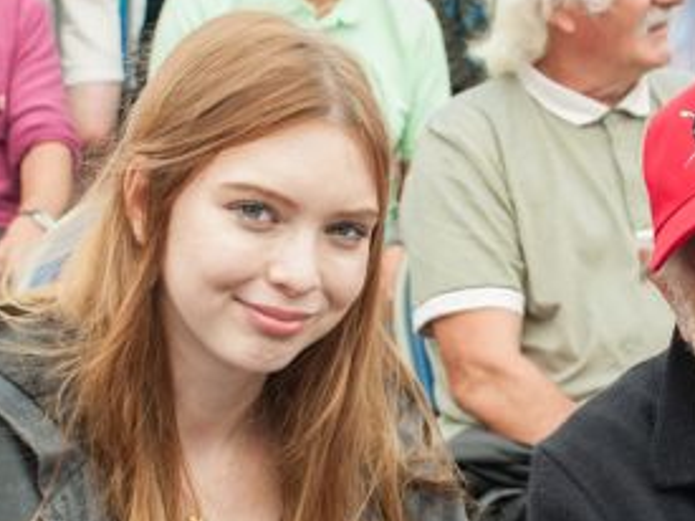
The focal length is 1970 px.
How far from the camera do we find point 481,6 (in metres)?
5.71

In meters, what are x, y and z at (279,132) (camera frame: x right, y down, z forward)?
(-0.08, -0.15, 2.32)

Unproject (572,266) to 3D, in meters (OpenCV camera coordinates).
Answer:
(0.45, 0.01, 3.92)

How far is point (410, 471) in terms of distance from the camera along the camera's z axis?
2.48 m

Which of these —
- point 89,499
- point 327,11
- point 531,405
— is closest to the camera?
point 89,499

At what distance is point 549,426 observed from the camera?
12.1 feet

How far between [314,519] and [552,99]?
198 centimetres

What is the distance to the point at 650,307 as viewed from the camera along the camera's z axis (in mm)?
3925

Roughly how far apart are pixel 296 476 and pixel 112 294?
0.32 metres

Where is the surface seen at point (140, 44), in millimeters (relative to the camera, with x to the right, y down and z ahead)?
(-579, -605, 5619)

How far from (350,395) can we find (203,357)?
0.20 m

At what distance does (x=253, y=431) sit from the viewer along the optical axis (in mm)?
2502

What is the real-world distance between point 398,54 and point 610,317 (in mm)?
1545

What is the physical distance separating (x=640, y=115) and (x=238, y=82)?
6.75 ft

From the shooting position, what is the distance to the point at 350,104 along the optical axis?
236cm

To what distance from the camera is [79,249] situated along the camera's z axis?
246 cm

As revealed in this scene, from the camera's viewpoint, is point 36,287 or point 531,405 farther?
point 531,405

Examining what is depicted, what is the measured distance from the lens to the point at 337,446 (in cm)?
243

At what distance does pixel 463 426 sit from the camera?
389 centimetres

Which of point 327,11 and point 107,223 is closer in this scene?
point 107,223

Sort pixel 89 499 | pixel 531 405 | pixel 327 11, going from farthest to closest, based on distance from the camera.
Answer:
pixel 327 11 → pixel 531 405 → pixel 89 499

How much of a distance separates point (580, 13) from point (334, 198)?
6.68ft

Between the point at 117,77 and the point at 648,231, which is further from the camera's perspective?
the point at 117,77
